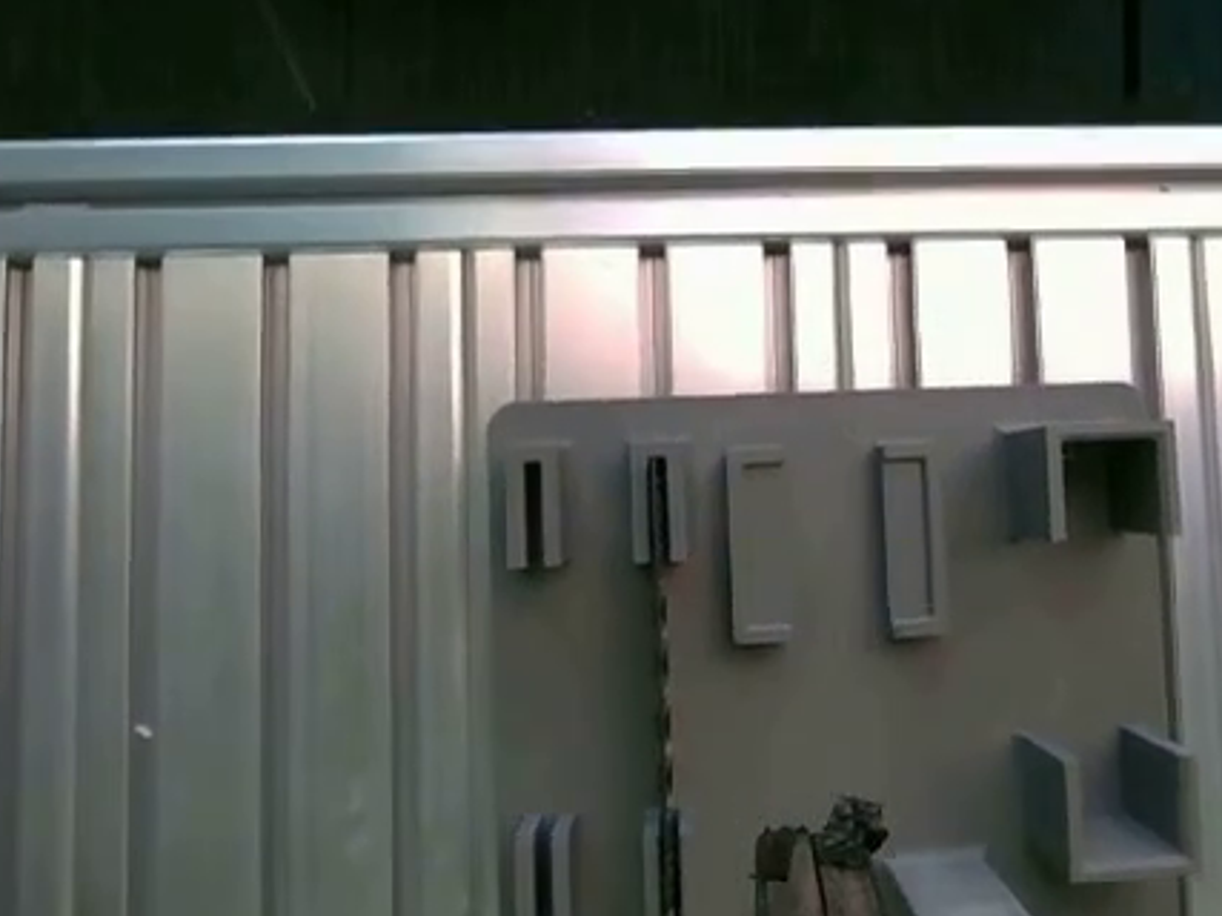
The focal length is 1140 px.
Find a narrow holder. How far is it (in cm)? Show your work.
Position in the image: (1120, 837)
Edges: (1023, 810), (1191, 800)
Apparent size = √((1191 - 1023)² + (810 - 800)²) = 168 px
Physical size ≈ 4.9 cm
Distance from the camera = focal length × physical size / apparent size = 1140 × 4.9 / 168 = 33.2 cm
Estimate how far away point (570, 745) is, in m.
0.343
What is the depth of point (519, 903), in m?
0.318
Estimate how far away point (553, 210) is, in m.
0.364
